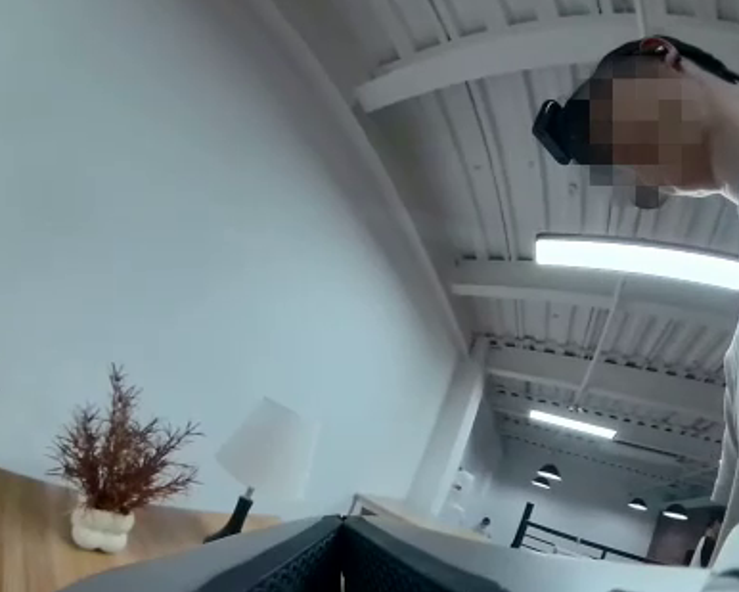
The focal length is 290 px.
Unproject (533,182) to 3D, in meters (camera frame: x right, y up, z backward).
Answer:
(0.997, 0.717, -1.695)

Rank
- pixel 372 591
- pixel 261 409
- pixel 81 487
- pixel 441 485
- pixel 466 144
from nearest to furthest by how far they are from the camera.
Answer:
pixel 372 591 → pixel 81 487 → pixel 261 409 → pixel 466 144 → pixel 441 485

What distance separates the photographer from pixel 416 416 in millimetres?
2298

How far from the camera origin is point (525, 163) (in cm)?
162.7

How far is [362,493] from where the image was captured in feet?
5.622

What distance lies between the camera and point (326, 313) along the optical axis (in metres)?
1.459

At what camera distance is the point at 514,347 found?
297.1 cm

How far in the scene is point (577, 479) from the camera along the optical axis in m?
3.083

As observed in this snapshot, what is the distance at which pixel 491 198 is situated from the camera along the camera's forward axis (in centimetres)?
192.0

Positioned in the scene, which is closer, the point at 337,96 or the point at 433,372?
the point at 337,96

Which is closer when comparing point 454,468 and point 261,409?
point 261,409

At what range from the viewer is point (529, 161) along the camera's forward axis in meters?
1.606

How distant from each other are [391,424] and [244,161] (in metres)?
1.856

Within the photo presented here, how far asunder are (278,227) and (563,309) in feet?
7.653

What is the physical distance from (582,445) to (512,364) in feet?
6.788

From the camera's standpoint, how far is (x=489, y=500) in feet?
10.971

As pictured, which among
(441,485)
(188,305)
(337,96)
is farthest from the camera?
(441,485)

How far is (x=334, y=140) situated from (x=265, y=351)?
45.66 inches

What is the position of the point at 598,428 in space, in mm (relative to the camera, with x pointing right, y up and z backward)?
(2802, -1412, -2802)

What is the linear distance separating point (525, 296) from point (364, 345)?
4.191 ft

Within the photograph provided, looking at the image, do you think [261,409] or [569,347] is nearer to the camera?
[261,409]

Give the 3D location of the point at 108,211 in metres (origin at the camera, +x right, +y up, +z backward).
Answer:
(-0.809, 0.316, -0.719)

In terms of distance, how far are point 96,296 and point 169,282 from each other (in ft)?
0.807
